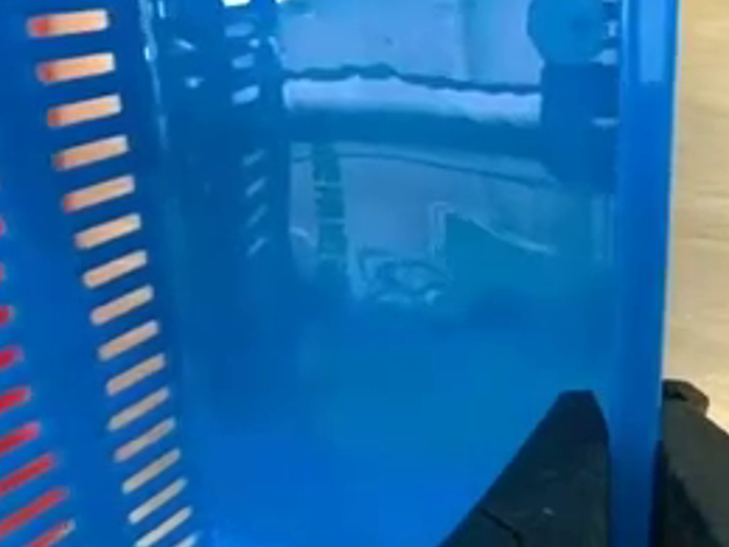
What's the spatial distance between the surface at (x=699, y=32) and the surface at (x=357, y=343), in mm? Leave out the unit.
80

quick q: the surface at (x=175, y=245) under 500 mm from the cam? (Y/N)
Y

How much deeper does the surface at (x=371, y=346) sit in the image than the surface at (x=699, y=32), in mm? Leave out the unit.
34

